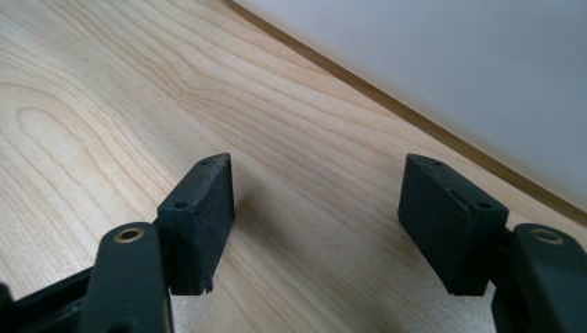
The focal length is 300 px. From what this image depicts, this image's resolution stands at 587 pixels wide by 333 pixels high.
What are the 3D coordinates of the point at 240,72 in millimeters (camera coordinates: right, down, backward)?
(-24, -43, -139)

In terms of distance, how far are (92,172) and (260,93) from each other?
74 mm

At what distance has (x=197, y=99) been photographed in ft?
0.432

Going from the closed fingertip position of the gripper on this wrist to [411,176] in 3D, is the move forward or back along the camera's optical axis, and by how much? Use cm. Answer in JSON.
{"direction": "back", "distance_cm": 2.5}

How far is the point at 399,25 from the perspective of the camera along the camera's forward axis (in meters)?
0.098

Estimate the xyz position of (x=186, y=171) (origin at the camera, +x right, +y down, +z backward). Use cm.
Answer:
(-4.0, 0.2, -11.4)

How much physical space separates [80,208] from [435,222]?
11.6cm

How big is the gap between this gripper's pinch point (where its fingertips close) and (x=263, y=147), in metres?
0.026

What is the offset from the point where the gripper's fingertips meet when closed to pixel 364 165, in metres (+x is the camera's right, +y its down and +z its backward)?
(0.019, -0.007, -0.003)

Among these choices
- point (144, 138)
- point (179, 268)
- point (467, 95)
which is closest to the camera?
point (179, 268)

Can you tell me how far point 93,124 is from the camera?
0.411ft

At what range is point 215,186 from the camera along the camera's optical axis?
0.076 meters

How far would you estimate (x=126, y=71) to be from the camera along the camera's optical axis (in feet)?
0.460

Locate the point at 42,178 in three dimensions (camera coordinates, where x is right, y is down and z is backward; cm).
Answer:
(-9.5, 0.5, -11.3)

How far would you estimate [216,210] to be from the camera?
77mm

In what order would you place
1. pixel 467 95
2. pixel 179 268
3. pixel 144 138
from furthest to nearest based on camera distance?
pixel 144 138 → pixel 467 95 → pixel 179 268

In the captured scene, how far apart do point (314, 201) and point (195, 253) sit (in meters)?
0.054

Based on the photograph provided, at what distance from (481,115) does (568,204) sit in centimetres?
5.0

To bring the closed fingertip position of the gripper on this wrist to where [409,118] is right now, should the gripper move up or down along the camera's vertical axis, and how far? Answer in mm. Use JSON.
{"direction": "up", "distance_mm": 27}

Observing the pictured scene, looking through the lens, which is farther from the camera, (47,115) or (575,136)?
(47,115)

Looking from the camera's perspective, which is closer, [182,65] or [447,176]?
[447,176]

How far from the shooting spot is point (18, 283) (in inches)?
3.73

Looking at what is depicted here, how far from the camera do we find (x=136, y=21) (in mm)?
158

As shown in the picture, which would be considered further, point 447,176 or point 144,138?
point 144,138

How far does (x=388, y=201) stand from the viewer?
108 millimetres

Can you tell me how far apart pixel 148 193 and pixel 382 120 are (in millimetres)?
96

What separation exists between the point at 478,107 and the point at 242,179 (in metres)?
0.083
